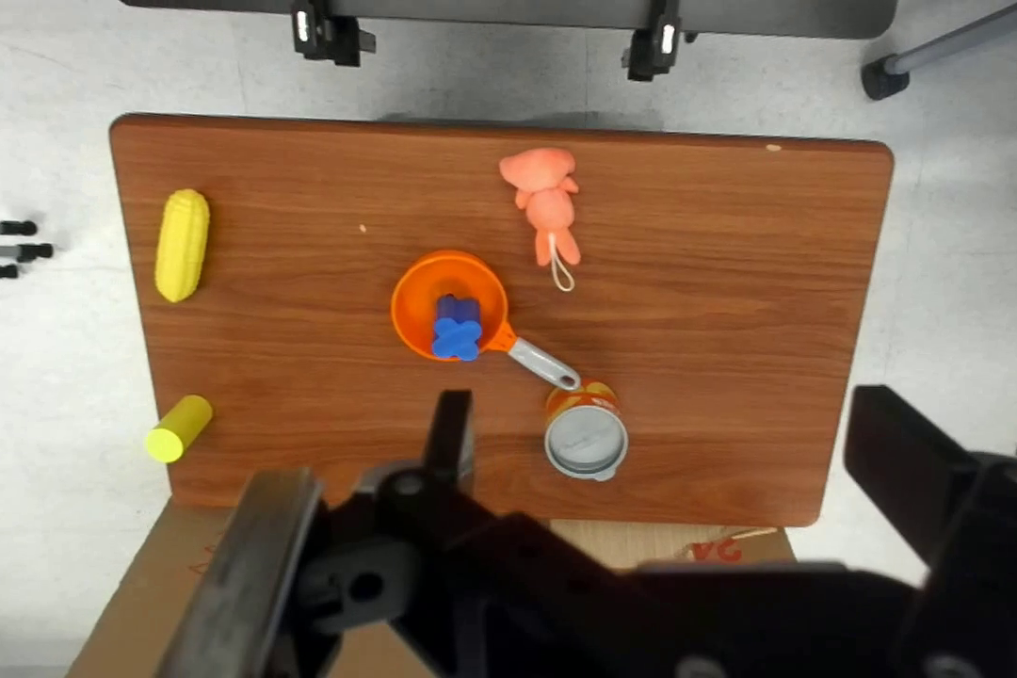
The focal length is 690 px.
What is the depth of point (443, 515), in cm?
10.6
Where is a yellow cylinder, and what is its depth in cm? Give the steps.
Location: (169, 439)
Endpoints: (153, 457), (205, 400)
Span in pixels = √((205 − 153)² + (457 − 400)²) = 77 px
Real span ≈ 6.0 cm
Distance from the camera = focal length × real span ÷ span in pixels = 690 × 6.0 ÷ 77 = 53.8 cm
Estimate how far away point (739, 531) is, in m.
0.64
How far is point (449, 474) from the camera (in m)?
0.12
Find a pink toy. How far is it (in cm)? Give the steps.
Location: (537, 170)
Endpoints: (530, 149), (577, 263)
Span in pixels = √((577 − 530)² + (263 − 149)²) = 123 px
Real span ≈ 8.8 cm
Distance from the camera = focal length × real span ÷ span in pixels = 690 × 8.8 ÷ 123 = 49.4 cm
